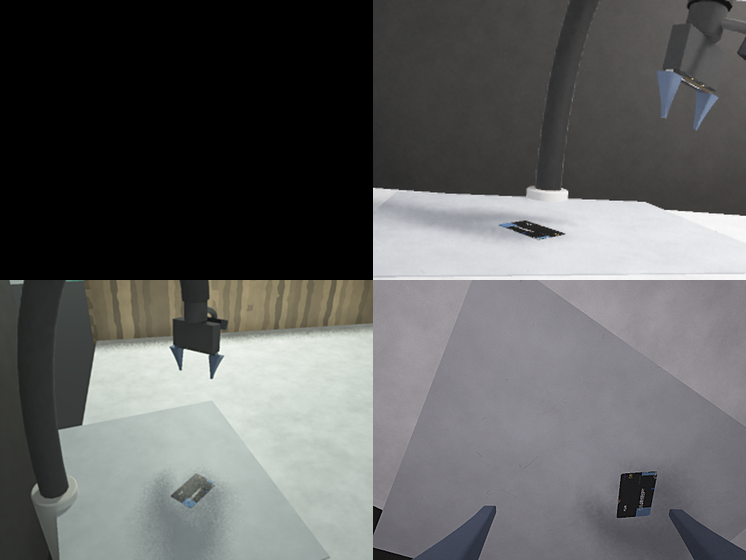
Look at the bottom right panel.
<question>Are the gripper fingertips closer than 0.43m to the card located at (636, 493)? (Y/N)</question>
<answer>Y</answer>
